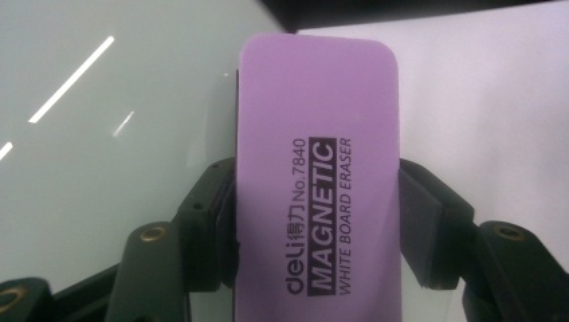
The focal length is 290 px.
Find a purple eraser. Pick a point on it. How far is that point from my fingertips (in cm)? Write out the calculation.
Where the fingertips would meet: at (311, 177), depth ≈ 11.2 cm
Purple eraser: at (318, 274), depth ≈ 7.7 cm
Ahead = object depth - fingertip depth = 7.7 - 11.2 = -3.5 cm
Right of the fingertips ≈ -0.1 cm
Down from the fingertips ≈ 2.3 cm
Total distance = √(ahead² + right² + down²) = √((-3.5)² + (-0.1)² + 2.3²) = 4.2 cm
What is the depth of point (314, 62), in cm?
8.2
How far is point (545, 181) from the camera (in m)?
0.220
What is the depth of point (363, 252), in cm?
7.8
